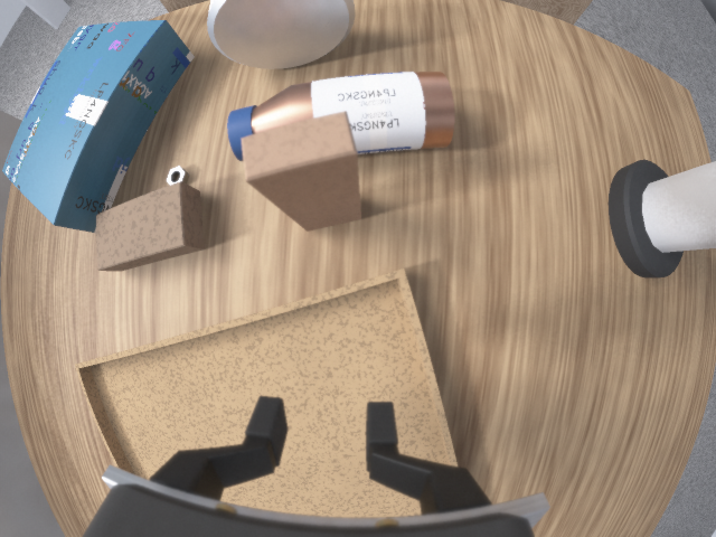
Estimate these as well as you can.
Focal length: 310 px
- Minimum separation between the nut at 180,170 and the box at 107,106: 4.9cm
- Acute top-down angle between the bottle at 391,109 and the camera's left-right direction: 7 degrees
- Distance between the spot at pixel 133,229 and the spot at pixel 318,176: 13.6cm
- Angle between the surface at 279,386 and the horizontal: 0 degrees
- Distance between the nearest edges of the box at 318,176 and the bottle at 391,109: 1.8cm
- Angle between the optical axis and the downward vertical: 2 degrees
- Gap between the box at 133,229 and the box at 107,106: 1.3cm
